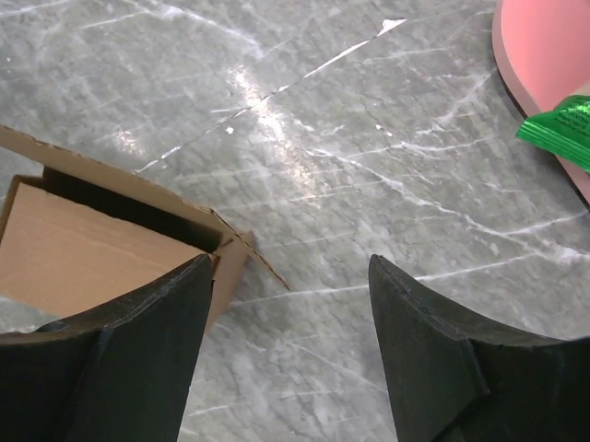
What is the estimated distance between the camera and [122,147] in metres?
0.301

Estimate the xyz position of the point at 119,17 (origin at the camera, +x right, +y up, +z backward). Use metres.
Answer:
(-0.160, 0.178, -0.315)

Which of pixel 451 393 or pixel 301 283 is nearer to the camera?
pixel 451 393

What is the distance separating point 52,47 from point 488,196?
0.390 m

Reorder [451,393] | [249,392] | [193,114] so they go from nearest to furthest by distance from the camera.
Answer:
[451,393] → [249,392] → [193,114]

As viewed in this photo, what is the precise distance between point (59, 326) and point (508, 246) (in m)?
0.293

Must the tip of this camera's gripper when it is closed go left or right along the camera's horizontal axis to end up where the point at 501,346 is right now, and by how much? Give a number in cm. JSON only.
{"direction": "right", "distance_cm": 3.5}

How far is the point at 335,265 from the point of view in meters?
0.283

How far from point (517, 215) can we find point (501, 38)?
136 mm

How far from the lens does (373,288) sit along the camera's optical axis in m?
0.140

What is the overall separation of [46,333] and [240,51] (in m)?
0.289

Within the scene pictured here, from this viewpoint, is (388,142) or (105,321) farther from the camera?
(388,142)

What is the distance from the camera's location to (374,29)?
0.304 m

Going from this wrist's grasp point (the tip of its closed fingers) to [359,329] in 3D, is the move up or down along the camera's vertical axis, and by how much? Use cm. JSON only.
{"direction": "down", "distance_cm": 6.6}

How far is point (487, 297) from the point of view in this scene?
0.276 meters

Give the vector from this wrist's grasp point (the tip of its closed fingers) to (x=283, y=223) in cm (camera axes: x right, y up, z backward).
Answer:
(-0.9, 1.5, -13.9)

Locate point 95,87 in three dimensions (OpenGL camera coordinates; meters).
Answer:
(-0.177, 0.113, -0.308)

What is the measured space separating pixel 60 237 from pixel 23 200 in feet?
0.085

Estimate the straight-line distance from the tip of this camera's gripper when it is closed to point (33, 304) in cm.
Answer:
13.8

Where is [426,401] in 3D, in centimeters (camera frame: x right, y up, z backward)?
(2.8, -4.1, -8.0)

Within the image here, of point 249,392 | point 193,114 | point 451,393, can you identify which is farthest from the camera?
point 193,114

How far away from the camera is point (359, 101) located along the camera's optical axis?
0.297 m

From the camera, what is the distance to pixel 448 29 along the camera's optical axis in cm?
30.2

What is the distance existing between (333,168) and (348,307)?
11.0cm

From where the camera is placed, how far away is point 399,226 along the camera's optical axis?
284 millimetres

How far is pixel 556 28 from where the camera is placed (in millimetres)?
268

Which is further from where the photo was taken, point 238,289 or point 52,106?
point 52,106
